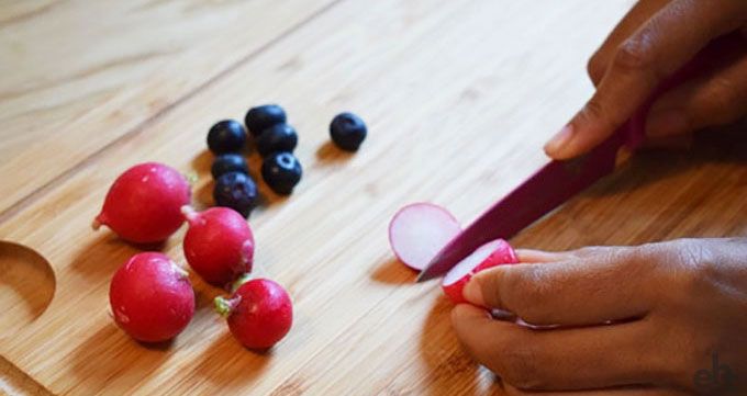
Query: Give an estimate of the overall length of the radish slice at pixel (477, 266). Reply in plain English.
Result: The longest visible dimension of the radish slice at pixel (477, 266) is 2.7cm.
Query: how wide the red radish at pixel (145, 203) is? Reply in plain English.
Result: The estimated width of the red radish at pixel (145, 203) is 2.8cm.
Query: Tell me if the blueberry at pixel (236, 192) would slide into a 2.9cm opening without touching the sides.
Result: Yep
